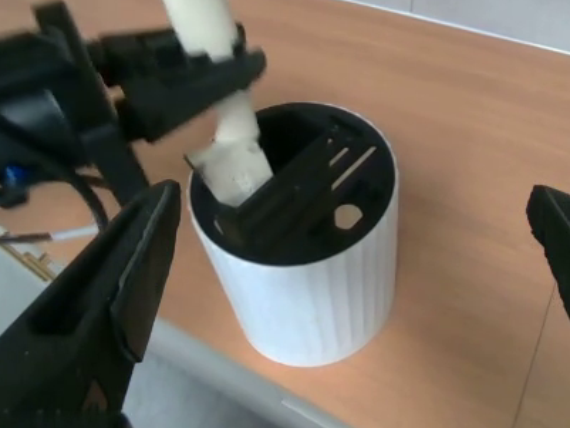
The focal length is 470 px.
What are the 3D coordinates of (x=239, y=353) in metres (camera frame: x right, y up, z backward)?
(-0.042, -0.131, -0.443)

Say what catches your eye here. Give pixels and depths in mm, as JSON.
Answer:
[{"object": "holder", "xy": [296, 273], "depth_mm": 304}]

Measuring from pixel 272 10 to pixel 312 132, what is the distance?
0.490 metres

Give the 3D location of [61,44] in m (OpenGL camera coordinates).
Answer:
(-0.111, 0.085, -0.241)

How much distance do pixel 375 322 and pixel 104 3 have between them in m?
0.801

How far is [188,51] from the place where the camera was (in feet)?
0.925

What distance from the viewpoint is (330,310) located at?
34.5 centimetres

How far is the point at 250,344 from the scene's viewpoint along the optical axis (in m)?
0.445

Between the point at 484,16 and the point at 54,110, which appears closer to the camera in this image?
the point at 54,110

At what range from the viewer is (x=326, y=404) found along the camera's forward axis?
404 millimetres

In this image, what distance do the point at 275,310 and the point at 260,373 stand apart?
0.111 meters

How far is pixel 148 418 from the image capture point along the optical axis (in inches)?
49.12

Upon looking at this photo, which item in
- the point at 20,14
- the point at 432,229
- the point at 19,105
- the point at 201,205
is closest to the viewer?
the point at 19,105

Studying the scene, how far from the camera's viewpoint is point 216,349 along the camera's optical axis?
0.446 meters

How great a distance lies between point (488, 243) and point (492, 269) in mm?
31

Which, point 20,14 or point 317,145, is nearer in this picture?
point 317,145

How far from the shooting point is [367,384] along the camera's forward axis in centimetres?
40.9

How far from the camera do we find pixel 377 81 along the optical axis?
654mm
